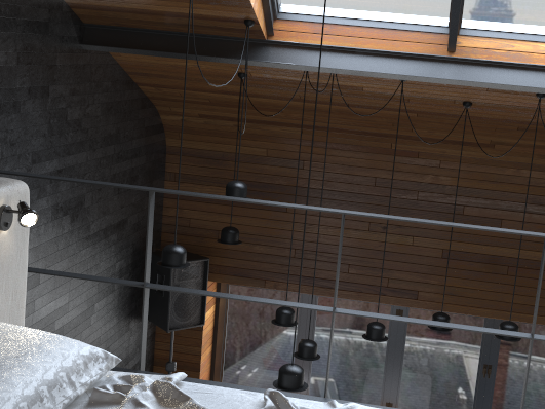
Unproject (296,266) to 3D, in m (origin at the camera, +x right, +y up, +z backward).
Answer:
(0.24, -0.62, -9.06)

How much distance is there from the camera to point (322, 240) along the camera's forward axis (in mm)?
8956

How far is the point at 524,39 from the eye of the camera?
627 cm

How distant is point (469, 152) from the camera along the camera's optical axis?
8330mm

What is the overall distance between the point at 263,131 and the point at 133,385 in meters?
6.23

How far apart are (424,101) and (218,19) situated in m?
1.93

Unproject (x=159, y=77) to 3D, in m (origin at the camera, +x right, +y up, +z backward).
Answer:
(-0.95, 1.07, -7.77)

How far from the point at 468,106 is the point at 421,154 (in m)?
1.37

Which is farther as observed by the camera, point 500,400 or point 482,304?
point 500,400

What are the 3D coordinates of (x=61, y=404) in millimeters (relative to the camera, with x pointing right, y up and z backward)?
(-555, -525, -2403)

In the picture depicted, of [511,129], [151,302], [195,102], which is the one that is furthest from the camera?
[151,302]

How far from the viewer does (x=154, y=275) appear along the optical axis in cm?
881

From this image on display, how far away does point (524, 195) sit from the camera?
27.9 feet

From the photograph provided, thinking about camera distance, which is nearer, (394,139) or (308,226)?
(394,139)

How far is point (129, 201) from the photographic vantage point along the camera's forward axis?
8.23 meters

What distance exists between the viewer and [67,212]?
271 inches

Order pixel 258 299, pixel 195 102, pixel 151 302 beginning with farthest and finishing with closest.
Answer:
pixel 151 302 > pixel 195 102 > pixel 258 299

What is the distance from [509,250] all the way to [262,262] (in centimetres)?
242

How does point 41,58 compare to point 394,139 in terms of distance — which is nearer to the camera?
point 41,58

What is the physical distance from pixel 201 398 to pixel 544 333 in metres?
7.21

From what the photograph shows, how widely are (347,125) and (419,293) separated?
1.84m

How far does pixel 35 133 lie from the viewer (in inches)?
245

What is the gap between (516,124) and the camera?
7526mm
